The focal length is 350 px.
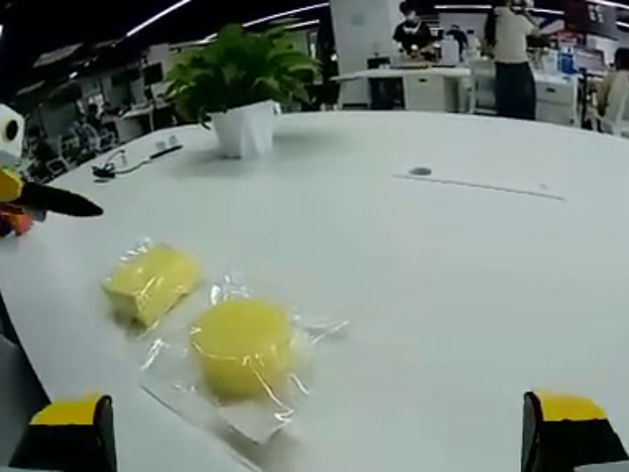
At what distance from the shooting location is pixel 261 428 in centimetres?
19.6

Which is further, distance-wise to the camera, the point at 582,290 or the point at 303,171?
the point at 303,171

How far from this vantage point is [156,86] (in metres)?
5.20

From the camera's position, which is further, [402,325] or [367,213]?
[367,213]

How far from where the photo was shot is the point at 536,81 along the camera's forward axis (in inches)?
89.33

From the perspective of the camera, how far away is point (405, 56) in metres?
3.81

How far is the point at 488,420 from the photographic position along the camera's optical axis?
18.2 cm

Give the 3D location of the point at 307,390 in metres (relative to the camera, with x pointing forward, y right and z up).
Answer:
(0.232, -0.006, -0.112)

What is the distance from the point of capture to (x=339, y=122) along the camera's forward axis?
102.2 centimetres

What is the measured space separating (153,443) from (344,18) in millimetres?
6260

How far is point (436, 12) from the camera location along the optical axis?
5408 mm

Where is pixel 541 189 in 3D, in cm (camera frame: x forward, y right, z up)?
(45.9, 35.8, 7.7)

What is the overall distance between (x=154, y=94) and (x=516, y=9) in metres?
5.56

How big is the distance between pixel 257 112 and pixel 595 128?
2613 millimetres

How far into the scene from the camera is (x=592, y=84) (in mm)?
2144

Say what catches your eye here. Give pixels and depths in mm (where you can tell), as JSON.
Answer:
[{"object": "potted plant", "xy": [238, 74], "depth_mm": 690}, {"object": "round block", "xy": [243, 348], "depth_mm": 234}, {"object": "square block", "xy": [153, 279], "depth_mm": 319}, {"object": "white table", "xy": [579, 305], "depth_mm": 246}, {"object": "thin cable", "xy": [480, 184]}]

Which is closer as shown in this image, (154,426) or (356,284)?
(154,426)

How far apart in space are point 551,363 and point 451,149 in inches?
21.47
